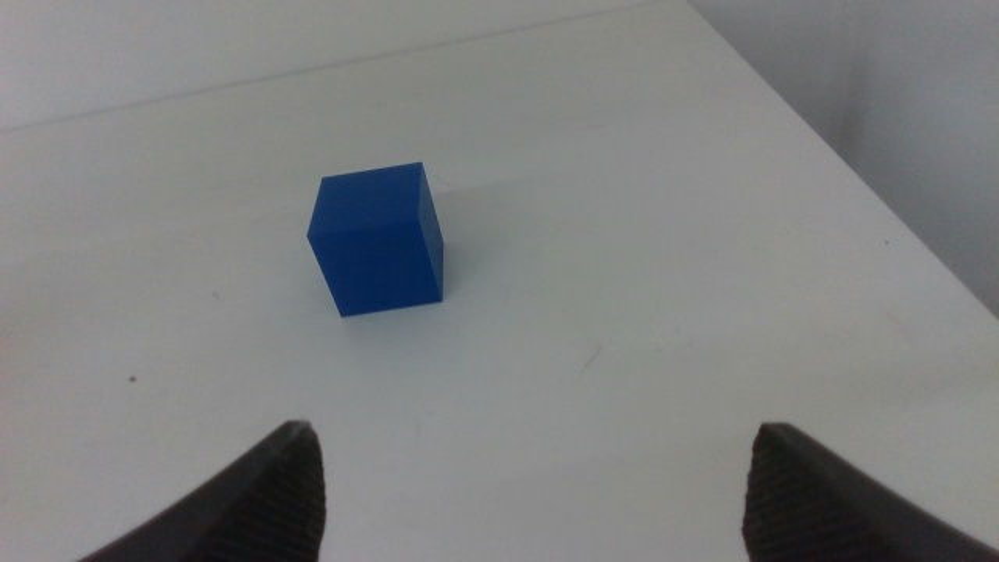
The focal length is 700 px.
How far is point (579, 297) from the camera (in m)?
0.332
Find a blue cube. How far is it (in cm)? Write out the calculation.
Pixel: (375, 242)
Opposite edges: (364, 172), (386, 309)
Apparent size = sqrt((386 - 364)^2 + (309 - 172)^2) = 139 px
Real size: about 6.8 cm
Depth = focal length * real size / apparent size = 700 * 6.8 / 139 = 34.2 cm
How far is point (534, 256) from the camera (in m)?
0.362
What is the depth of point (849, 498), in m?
0.089
